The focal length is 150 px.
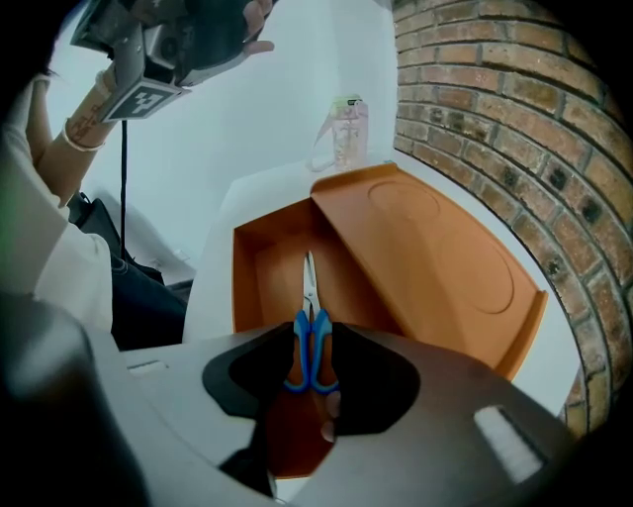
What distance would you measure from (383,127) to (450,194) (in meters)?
0.360

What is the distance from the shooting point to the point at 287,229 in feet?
0.688

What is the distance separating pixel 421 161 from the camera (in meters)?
0.372

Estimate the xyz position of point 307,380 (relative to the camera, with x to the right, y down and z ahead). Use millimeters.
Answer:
(-8, 113, 105)

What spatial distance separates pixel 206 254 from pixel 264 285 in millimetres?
149

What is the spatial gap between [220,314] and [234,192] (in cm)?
34.7

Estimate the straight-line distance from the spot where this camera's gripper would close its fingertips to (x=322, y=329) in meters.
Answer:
0.035

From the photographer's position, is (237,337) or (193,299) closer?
(237,337)

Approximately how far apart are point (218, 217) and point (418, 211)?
15.10 inches

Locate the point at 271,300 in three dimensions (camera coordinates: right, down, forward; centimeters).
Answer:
(-5.3, 6.0, 16.9)

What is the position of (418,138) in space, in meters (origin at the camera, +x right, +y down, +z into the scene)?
(0.322, -0.351, 0.342)

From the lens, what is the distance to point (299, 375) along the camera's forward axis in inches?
4.50

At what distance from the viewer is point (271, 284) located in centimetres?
18.2

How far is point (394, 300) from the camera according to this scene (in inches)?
3.52

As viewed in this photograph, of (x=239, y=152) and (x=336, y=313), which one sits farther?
(x=239, y=152)

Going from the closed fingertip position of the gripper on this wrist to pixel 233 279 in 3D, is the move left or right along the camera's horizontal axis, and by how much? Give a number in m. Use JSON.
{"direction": "left", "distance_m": 0.071}

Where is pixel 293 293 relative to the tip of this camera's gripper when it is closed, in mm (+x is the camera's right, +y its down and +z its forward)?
(-20, -2, 64)

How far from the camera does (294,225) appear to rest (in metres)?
0.209

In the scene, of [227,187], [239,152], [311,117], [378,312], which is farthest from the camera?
[227,187]

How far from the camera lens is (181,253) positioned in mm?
733

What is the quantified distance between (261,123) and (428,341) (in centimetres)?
59.0

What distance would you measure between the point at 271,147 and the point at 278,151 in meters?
0.026

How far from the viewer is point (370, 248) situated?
0.386 feet

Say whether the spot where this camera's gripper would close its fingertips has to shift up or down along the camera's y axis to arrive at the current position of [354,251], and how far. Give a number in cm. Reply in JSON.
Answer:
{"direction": "up", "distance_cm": 5.3}

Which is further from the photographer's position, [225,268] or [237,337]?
[225,268]

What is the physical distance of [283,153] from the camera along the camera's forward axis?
0.444 meters

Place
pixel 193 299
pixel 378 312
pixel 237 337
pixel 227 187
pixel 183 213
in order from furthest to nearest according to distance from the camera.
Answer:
pixel 183 213 > pixel 227 187 > pixel 193 299 > pixel 378 312 > pixel 237 337
